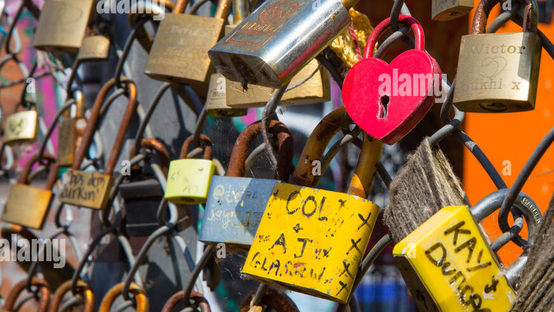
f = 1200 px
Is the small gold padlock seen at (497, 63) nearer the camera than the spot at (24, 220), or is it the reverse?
The small gold padlock seen at (497, 63)
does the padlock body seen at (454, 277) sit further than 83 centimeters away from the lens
No
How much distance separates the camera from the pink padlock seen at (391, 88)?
~55.8 centimeters
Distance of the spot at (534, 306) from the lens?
~51.9 centimeters
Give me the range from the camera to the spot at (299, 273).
~57.2 centimeters
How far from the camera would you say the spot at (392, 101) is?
~55.6 centimeters
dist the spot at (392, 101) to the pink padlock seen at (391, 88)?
~0.6 centimeters
